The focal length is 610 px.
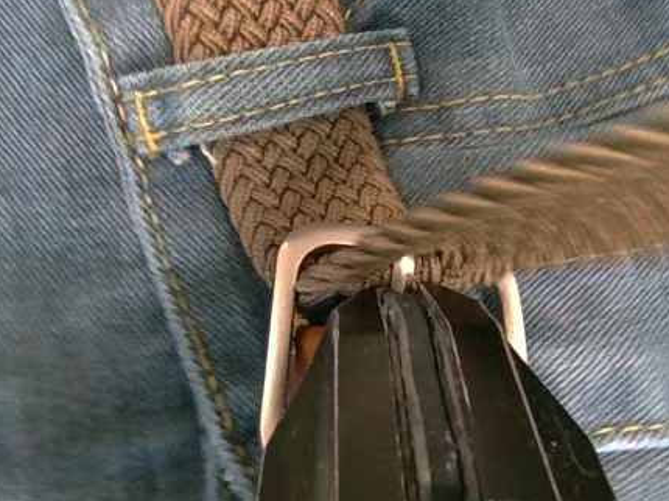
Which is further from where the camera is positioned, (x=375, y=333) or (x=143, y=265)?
(x=143, y=265)

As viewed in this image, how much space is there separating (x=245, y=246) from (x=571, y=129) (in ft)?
0.21

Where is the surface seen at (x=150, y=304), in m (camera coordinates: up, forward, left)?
(-0.009, 0.102, 0.030)

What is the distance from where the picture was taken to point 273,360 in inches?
3.37

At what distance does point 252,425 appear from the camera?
9.5 centimetres

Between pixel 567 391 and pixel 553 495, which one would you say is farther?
pixel 567 391

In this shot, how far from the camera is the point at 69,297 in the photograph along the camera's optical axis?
0.10 m

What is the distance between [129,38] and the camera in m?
0.10

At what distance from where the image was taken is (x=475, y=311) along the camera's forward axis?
0.08 metres

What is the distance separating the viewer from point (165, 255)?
0.333ft

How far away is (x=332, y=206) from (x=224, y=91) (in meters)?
0.03

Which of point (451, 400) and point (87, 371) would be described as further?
point (87, 371)

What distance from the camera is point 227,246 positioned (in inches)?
3.99

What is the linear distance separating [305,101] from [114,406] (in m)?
0.06

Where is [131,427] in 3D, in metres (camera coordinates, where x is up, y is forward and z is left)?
(-0.027, 0.095, 0.031)

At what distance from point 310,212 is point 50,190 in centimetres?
4.5

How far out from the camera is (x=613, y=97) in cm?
11.2

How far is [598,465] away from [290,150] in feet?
0.21

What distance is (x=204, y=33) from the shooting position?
100mm

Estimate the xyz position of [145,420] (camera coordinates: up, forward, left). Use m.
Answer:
(-0.026, 0.096, 0.029)
